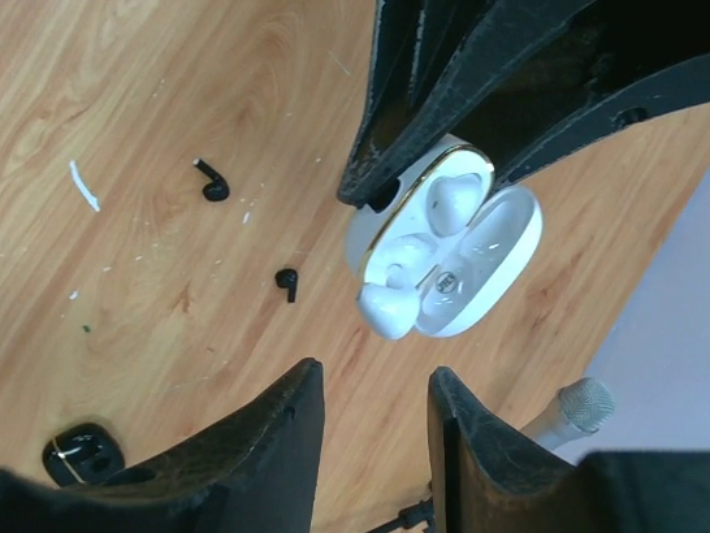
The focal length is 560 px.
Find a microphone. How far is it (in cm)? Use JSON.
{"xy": [579, 410], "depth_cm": 49.1}
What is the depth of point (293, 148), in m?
0.413
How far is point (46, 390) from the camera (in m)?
0.377
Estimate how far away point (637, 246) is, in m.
0.691
